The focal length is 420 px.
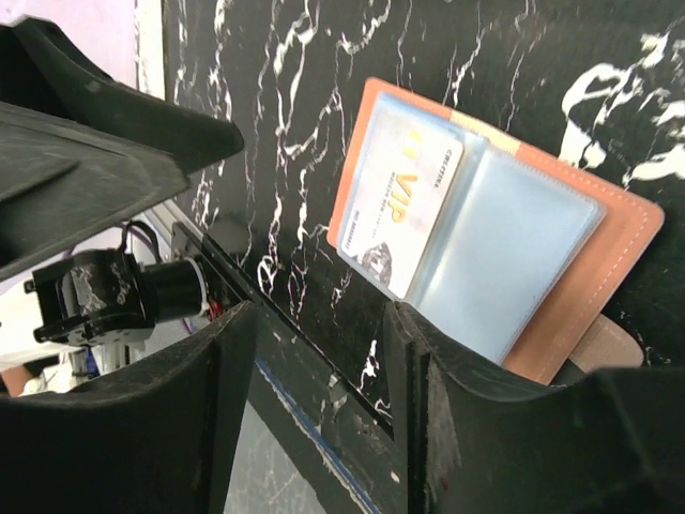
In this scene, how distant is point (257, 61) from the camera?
321mm

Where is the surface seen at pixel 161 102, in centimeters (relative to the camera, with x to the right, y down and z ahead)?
(-9.4, -8.1, 21.5)

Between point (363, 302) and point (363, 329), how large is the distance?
18 millimetres

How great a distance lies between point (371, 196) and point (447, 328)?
80mm

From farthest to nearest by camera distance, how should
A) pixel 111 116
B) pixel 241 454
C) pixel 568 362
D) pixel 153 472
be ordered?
pixel 241 454, pixel 111 116, pixel 568 362, pixel 153 472

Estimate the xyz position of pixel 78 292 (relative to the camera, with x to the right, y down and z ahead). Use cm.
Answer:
(-22.5, 2.7, 35.5)

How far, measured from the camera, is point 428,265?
20.7 centimetres

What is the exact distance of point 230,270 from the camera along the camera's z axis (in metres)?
0.41

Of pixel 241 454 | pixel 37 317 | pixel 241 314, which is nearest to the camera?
pixel 241 314

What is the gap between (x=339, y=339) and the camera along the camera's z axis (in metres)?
0.29

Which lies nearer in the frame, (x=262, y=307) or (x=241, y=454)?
(x=262, y=307)

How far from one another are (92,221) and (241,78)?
0.24 meters

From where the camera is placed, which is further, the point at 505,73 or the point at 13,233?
the point at 505,73

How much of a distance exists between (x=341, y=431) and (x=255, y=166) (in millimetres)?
218

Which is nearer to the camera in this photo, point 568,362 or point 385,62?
point 568,362

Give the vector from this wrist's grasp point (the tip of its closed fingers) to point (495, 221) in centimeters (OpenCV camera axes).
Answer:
(7.1, -3.3, 2.4)

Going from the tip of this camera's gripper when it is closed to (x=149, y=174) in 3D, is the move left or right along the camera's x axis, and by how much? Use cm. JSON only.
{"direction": "left", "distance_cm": 5.7}

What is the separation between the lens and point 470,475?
0.07 meters

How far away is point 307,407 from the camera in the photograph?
342mm

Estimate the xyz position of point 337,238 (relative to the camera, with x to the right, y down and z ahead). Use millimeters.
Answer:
(-3, -14, 262)

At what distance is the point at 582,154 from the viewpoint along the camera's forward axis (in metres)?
0.16

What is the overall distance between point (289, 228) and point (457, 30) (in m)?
0.18

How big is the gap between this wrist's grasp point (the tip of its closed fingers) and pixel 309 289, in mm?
162

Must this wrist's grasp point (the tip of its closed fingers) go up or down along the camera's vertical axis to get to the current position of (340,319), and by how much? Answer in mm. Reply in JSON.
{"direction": "down", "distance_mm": 23}

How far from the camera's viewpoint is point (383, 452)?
0.28 metres

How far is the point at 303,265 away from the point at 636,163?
21.7 cm

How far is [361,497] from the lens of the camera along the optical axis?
0.979 ft
